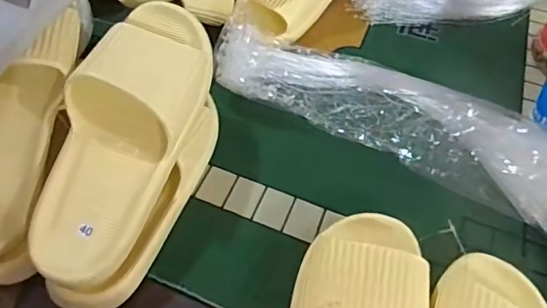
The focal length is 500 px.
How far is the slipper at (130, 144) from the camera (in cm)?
43.1
